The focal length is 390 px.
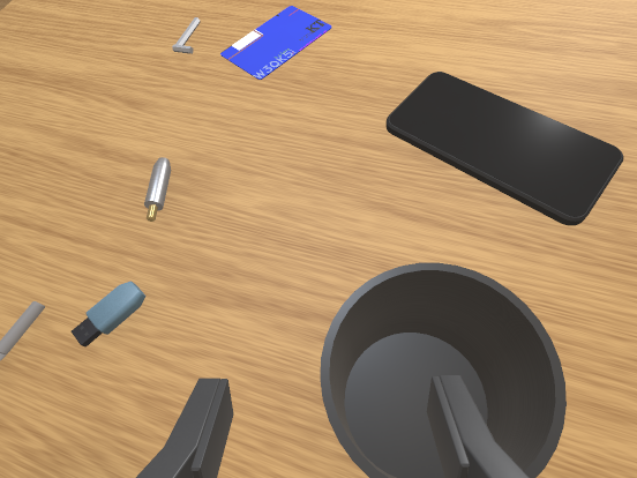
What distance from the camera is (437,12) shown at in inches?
13.44

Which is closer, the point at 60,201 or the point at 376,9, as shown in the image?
the point at 60,201

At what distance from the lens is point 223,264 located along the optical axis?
24.2 centimetres

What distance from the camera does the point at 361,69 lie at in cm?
31.6

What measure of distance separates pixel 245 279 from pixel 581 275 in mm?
192

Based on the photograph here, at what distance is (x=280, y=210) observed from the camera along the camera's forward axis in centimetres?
25.7

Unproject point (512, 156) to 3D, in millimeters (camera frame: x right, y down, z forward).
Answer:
(124, -52, 247)

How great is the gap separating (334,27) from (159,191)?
0.210 metres

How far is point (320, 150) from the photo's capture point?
27.9cm

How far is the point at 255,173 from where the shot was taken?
0.904 ft

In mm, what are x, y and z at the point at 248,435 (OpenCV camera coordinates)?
(-35, 98, 192)

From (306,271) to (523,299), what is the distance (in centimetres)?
12.3

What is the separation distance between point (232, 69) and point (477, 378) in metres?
0.296

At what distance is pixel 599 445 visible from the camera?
17.1 centimetres

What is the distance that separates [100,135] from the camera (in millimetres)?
313

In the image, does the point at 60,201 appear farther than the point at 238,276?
Yes
